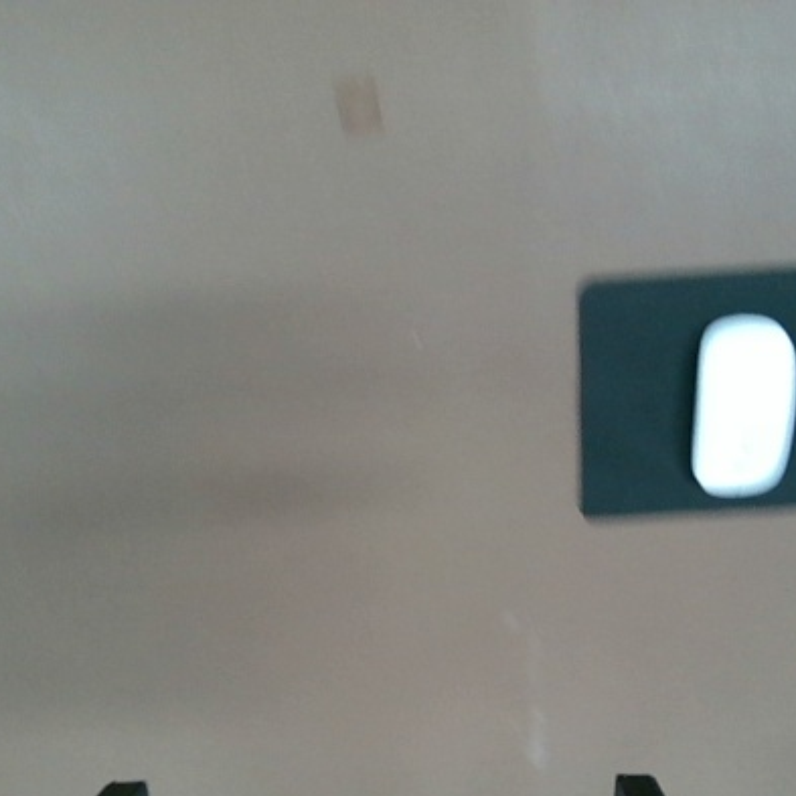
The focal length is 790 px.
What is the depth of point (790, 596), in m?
0.56
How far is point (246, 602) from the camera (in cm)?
56.3
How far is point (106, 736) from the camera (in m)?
0.61
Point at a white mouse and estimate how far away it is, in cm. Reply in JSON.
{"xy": [746, 375], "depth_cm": 48.6}
